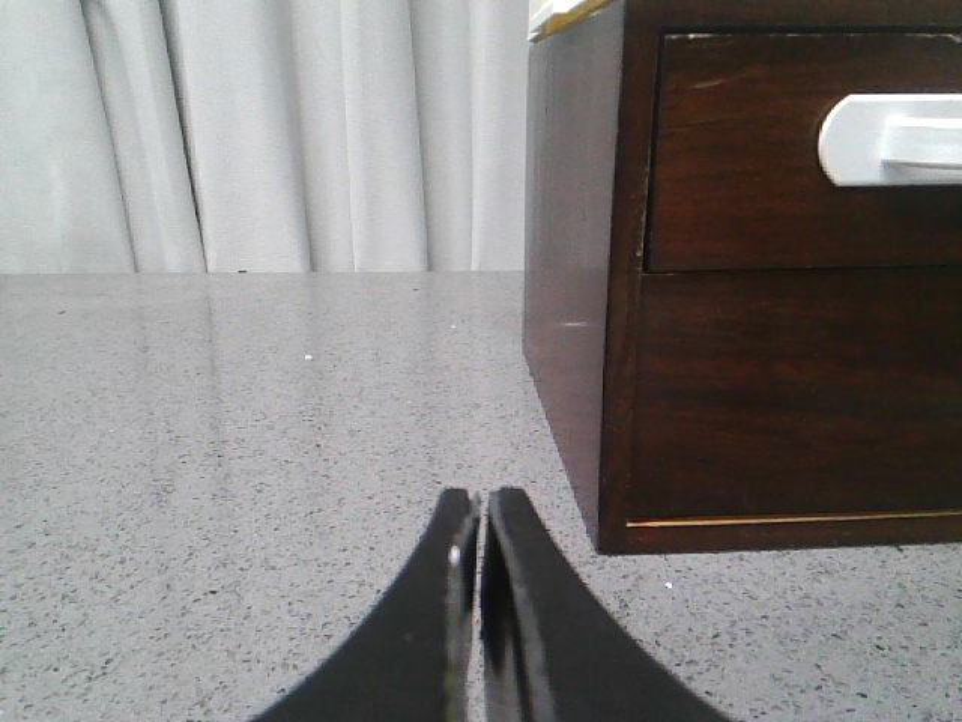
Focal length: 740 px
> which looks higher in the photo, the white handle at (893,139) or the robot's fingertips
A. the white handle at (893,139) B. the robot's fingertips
A.
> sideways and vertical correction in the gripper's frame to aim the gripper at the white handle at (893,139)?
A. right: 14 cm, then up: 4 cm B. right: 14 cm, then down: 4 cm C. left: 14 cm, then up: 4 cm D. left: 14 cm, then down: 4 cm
A.
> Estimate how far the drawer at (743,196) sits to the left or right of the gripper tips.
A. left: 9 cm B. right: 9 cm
B.
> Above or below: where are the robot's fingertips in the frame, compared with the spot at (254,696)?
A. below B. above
B.
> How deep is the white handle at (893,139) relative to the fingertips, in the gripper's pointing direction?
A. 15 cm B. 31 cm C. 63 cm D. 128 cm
A.
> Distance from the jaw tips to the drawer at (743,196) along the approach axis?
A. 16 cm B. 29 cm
A.
